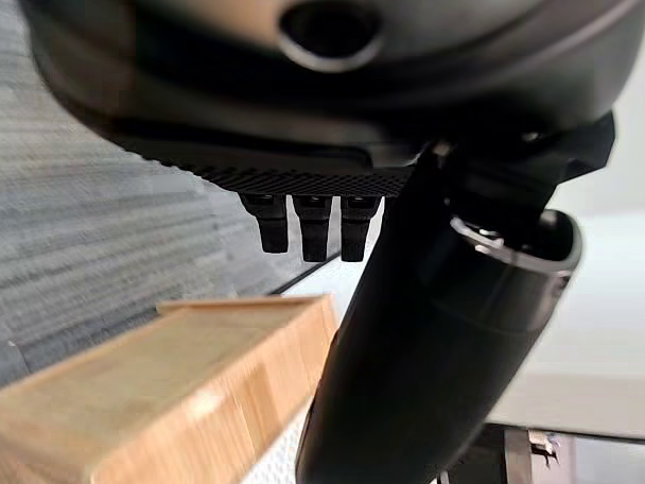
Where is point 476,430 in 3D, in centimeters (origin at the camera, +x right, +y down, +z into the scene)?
(3.6, 4.4, 7.2)

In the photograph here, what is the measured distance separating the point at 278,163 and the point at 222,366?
0.345 m

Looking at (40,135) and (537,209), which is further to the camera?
(40,135)

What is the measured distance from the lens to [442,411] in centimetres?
6.7

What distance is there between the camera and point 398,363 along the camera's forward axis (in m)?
0.067

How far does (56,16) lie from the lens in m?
0.045

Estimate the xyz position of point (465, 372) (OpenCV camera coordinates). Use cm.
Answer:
(2.9, 2.7, 6.4)

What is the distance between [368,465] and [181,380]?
33.7 cm

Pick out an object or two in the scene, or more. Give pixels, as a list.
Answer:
- cabinet (163, 392)

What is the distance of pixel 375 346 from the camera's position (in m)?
0.070

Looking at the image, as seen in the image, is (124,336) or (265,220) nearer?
(265,220)

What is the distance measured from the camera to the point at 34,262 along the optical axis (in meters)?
0.553

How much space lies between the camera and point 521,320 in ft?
0.193

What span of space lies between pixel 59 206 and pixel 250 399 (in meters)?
0.506

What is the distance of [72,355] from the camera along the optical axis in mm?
584

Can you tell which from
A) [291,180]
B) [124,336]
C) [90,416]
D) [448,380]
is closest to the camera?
[448,380]

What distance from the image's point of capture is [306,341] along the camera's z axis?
0.470 meters

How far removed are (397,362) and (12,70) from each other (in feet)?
2.570
